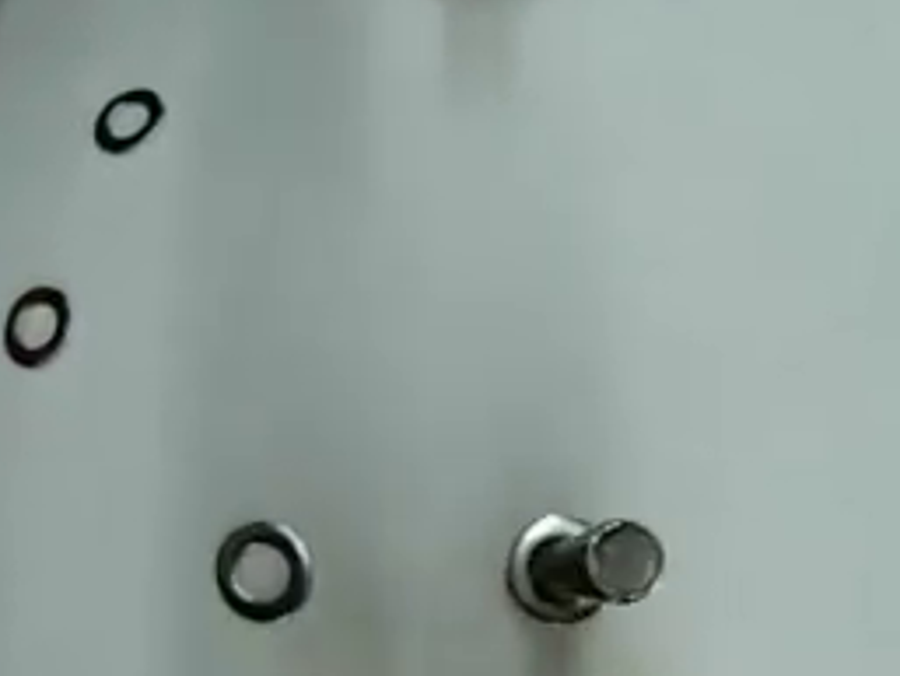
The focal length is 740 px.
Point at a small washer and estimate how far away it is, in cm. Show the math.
Location: (260, 562)
Edges: (262, 523), (262, 621)
Size in pixels = 621 − 523 = 98 px
Physical size ≈ 1.9 cm
Distance = focal length × physical size / size in pixels = 740 × 1.9 / 98 = 14.3 cm
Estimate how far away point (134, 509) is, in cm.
13.9
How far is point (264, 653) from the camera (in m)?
0.13
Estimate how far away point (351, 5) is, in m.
0.17
